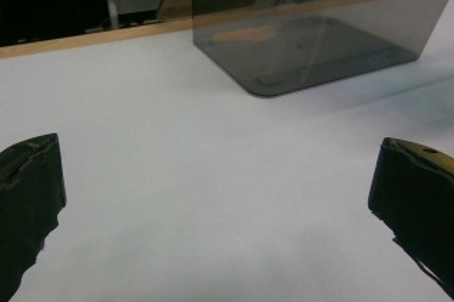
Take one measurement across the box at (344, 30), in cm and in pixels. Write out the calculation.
Actual size ≈ 25.4 cm
Opposite edges: (194, 30), (431, 30)
Apparent size = 431 - 194 = 237 px
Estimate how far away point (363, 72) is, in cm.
32.3
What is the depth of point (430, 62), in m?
0.346
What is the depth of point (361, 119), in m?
0.265
